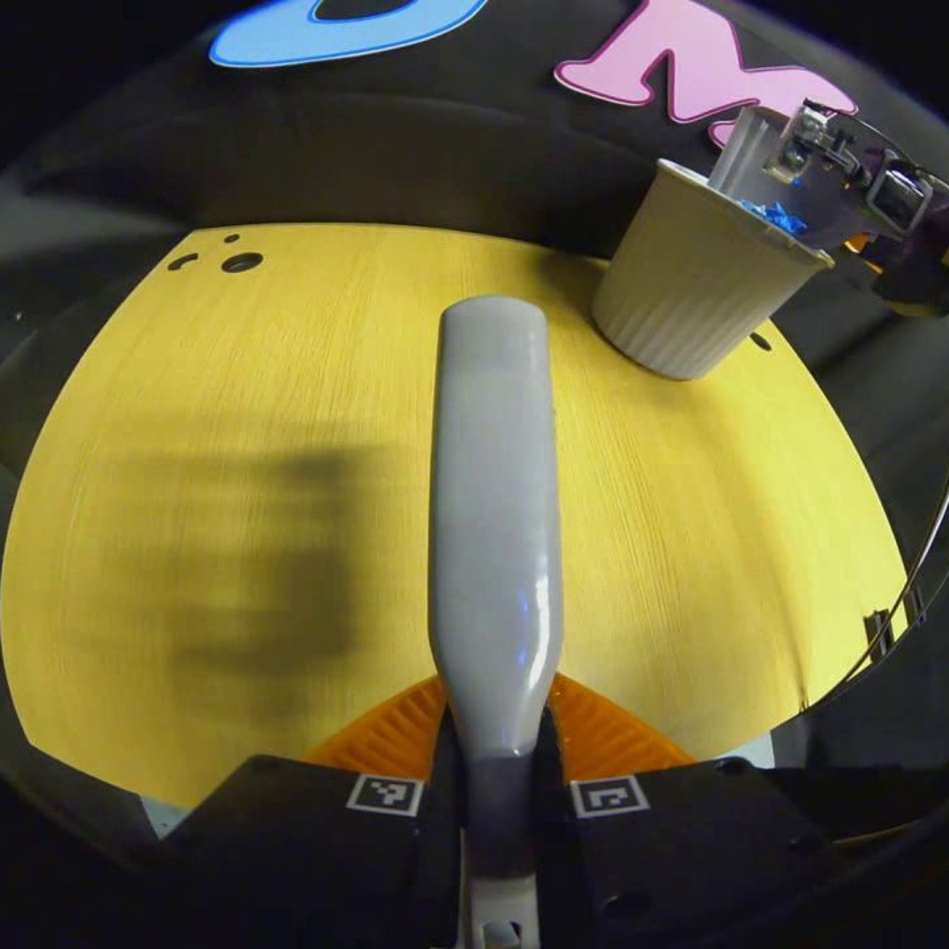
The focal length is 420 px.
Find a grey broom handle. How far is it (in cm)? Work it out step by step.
Pixel: (496, 502)
Opposite edges: (430, 622), (562, 622)
Size in the image = 562 − 430 = 132 px
Real size ≈ 3.0 cm
Depth = focal length × real size / size in the image = 420 × 3.0 / 132 = 9.5 cm
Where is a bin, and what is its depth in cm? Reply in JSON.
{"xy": [700, 284], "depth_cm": 25.3}
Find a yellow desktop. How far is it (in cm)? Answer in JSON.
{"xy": [211, 435], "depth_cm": 21.8}
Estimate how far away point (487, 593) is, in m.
0.090
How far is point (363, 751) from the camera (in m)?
0.078
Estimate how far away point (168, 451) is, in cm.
20.4
